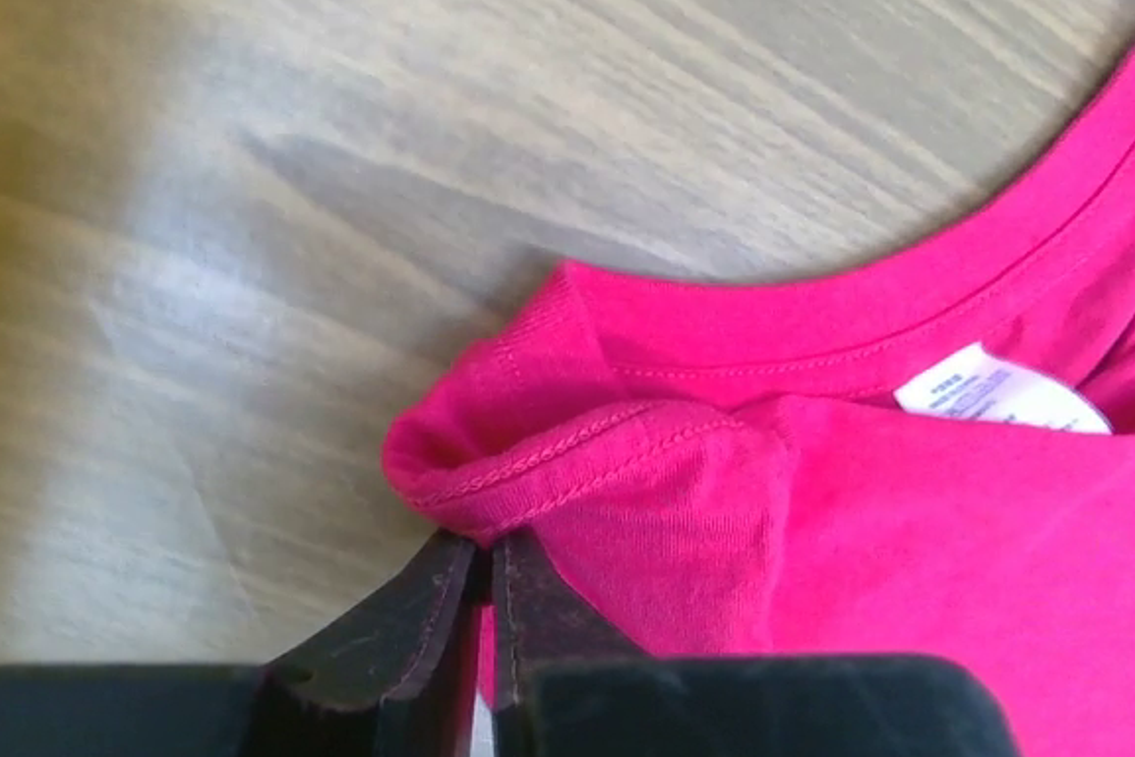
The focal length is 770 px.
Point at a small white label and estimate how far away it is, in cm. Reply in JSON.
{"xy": [974, 384], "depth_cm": 16.7}
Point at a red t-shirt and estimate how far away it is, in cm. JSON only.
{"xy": [707, 451], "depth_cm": 14.7}
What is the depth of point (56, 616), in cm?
14.3
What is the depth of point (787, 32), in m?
0.147
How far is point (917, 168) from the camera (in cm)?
15.9
